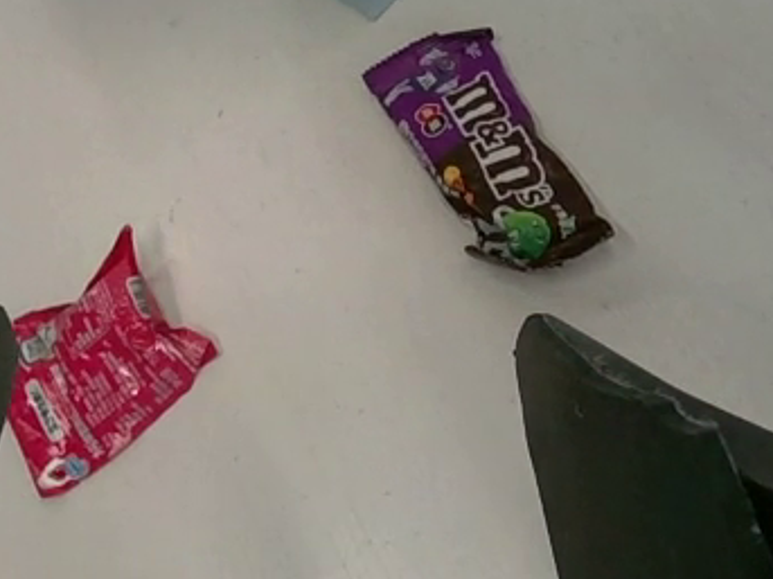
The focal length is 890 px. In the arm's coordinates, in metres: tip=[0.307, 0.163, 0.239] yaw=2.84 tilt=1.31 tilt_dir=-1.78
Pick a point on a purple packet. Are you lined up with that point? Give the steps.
Purple packet: pixel (492, 167)
Where the gripper would land if lowered straight down: (459, 493)
Error right in the image ~ 0.025 m
Error up in the image ~ 0.124 m
Image right, in the arm's axes = (cos(yaw), sin(yaw)) = (cos(2.84), sin(2.84)) = (-0.955, 0.297)
Image up, in the arm's axes = (-sin(yaw), cos(yaw)) = (-0.297, -0.955)
Move = error right * image right + error up * image up = 0.025 * (-0.955, 0.297) + 0.124 * (-0.297, -0.955) = (-0.061, -0.111) m
New position = tip + move = (0.307, 0.163) + (-0.061, -0.111) = (0.246, 0.052) m
Distance to move = sqrt((-0.061)**2 + (-0.111)**2) = 0.127 m
Lined up (within 0.02 m)? 0.127 >= 0.02, so no
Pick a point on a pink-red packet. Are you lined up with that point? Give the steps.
Pink-red packet: pixel (93, 386)
Where the gripper would land if lowered straight down: (459, 493)
Error right in the image ~ -0.161 m
Error up in the image ~ 0.050 m
Image right, in the arm's axes = (cos(yaw), sin(yaw)) = (cos(2.84), sin(2.84)) = (-0.955, 0.297)
Image up, in the arm's axes = (-sin(yaw), cos(yaw)) = (-0.297, -0.955)
Move = error right * image right + error up * image up = -0.161 * (-0.955, 0.297) + 0.050 * (-0.297, -0.955) = (0.139, -0.096) m
New position = tip + move = (0.307, 0.163) + (0.139, -0.096) = (0.446, 0.067) m
Distance to move = sqrt(0.139**2 + (-0.096)**2) = 0.169 m
Lined up (within 0.02 m)? 0.169 >= 0.02, so no
